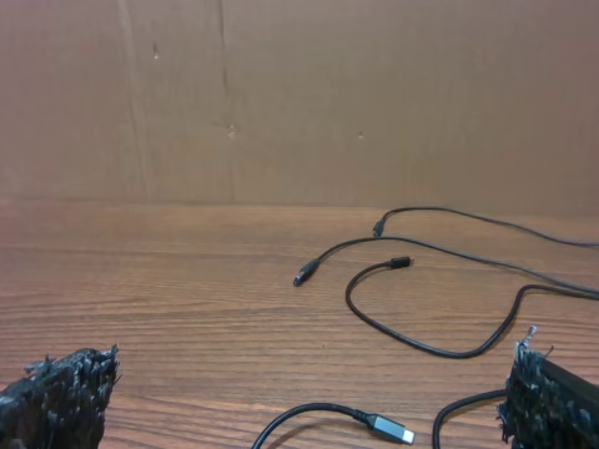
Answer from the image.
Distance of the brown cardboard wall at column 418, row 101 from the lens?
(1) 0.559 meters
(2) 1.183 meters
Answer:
(1) 0.559 meters
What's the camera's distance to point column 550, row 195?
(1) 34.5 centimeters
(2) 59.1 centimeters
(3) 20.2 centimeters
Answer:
(2) 59.1 centimeters
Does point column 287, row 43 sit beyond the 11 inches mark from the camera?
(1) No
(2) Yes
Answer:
(2) Yes
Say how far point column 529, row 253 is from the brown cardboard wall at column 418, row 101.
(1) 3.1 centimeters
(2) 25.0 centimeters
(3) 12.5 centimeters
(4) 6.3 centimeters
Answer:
(2) 25.0 centimeters
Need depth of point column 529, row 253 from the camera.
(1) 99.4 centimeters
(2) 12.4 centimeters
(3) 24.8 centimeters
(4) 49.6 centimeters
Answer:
(4) 49.6 centimeters
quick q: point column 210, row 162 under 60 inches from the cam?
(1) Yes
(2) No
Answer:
(1) Yes
